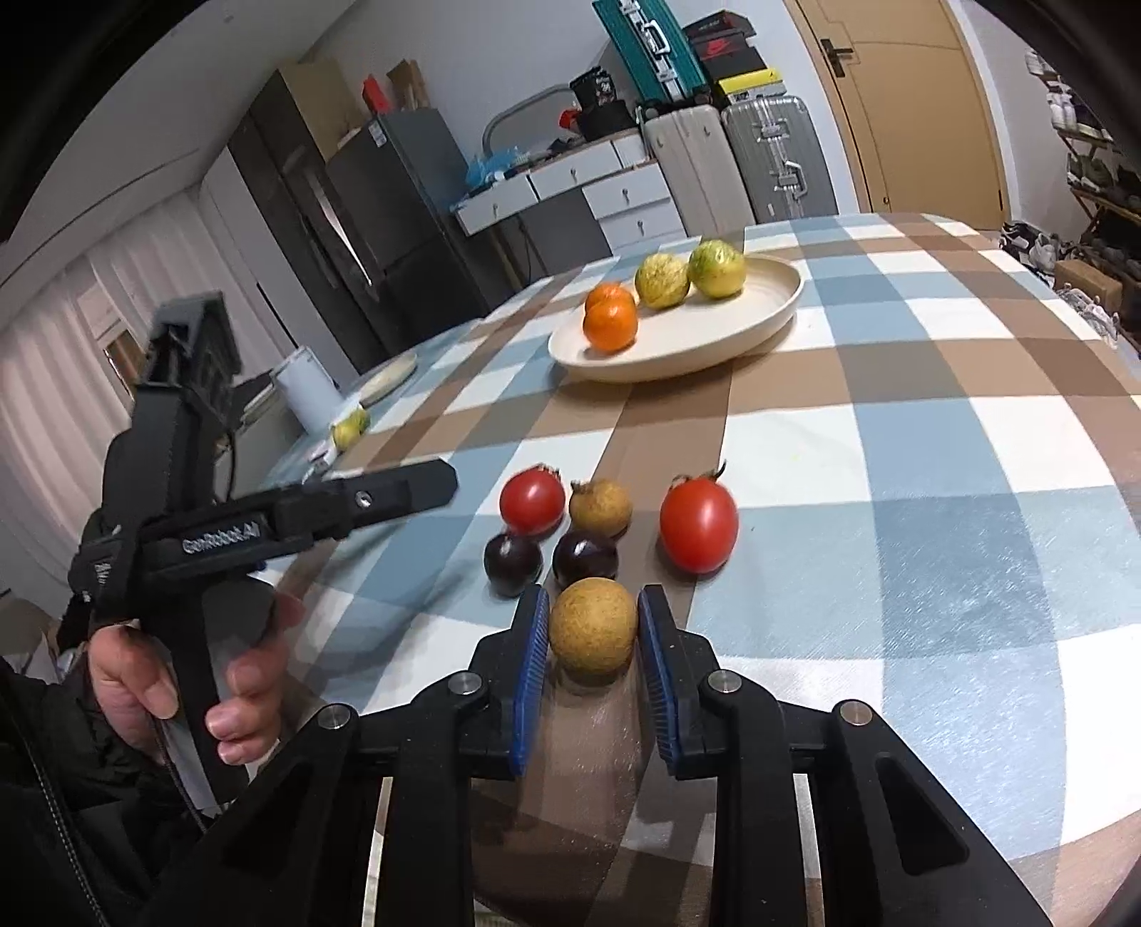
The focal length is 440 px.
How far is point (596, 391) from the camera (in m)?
0.296
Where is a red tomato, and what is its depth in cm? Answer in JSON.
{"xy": [533, 500], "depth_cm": 19.4}
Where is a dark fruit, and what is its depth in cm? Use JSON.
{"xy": [513, 561], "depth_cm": 17.7}
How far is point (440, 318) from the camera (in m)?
2.430
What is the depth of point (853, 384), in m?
0.197
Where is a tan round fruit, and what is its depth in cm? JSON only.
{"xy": [596, 612], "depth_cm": 12.2}
